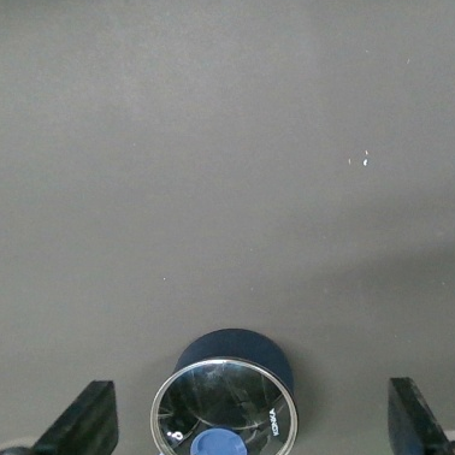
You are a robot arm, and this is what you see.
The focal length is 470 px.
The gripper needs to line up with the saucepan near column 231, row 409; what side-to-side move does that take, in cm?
5.1 centimeters to the left

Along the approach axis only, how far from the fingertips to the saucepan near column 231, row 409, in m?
0.374 meters

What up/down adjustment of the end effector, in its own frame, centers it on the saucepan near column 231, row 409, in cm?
18.2 centimeters down

